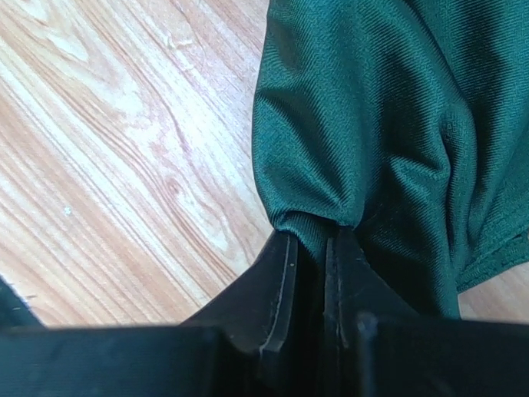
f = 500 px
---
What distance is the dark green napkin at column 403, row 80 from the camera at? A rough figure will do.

Roughly 12 cm.

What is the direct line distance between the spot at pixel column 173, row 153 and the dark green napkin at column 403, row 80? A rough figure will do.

Roughly 8 cm.

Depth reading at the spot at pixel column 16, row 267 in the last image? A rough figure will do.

Roughly 19 cm.

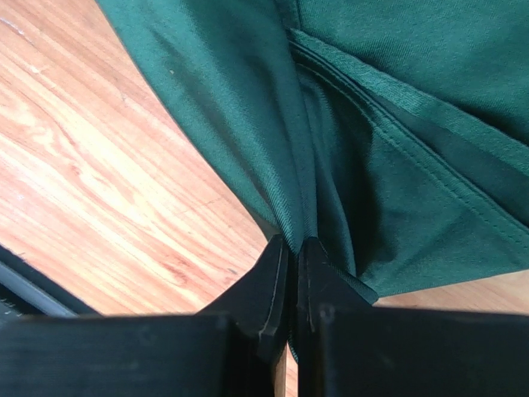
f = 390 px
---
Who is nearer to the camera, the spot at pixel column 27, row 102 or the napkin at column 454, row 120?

The napkin at column 454, row 120.

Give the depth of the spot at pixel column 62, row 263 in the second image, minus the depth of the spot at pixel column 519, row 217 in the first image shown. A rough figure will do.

8 cm.

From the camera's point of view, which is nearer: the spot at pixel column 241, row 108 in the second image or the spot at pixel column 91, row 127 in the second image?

The spot at pixel column 241, row 108 in the second image.

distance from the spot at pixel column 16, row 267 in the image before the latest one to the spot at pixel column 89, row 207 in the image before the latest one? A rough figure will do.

Roughly 4 cm.

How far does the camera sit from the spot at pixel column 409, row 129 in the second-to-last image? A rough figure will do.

Roughly 13 cm.

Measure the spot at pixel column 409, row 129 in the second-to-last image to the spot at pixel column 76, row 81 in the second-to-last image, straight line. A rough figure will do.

Roughly 12 cm.

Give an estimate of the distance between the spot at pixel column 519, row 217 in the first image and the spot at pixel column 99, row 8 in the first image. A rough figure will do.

Roughly 15 cm.

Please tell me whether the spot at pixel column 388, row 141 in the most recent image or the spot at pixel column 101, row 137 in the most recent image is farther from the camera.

The spot at pixel column 101, row 137 in the most recent image.

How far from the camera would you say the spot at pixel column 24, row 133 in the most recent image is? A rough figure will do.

Roughly 20 cm.

